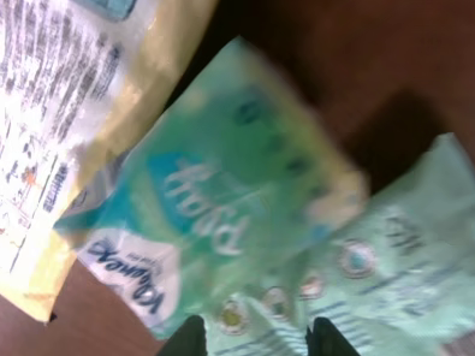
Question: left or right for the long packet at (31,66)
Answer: left

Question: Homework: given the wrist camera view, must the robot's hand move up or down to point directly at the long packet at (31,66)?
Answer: up

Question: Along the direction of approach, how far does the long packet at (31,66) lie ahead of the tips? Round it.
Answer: 4 centimeters

